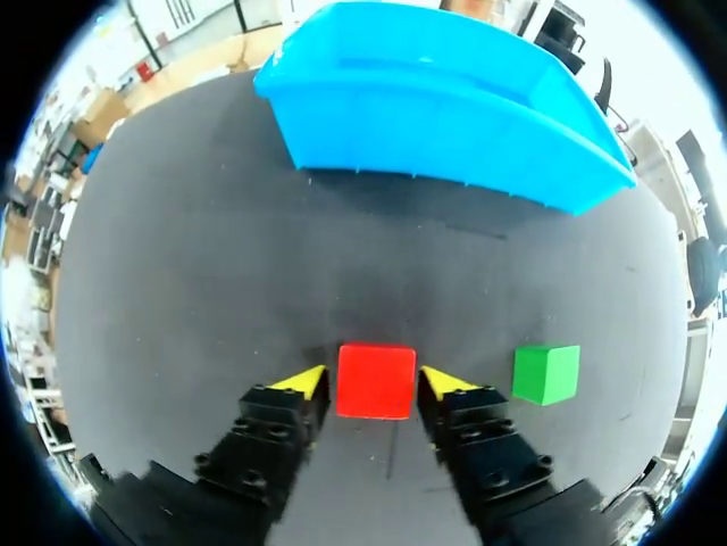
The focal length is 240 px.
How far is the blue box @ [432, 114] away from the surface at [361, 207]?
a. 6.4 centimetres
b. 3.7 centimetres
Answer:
a
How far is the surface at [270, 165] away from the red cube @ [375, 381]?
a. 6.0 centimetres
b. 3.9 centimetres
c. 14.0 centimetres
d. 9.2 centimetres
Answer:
c
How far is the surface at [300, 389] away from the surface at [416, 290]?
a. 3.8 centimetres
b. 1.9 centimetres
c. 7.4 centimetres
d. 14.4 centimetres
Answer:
c
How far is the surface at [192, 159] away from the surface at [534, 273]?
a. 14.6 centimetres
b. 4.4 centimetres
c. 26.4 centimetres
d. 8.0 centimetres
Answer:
c
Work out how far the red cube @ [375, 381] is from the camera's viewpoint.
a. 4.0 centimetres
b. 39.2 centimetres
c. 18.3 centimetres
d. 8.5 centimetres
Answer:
d
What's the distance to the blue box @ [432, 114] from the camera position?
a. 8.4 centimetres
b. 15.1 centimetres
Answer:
a
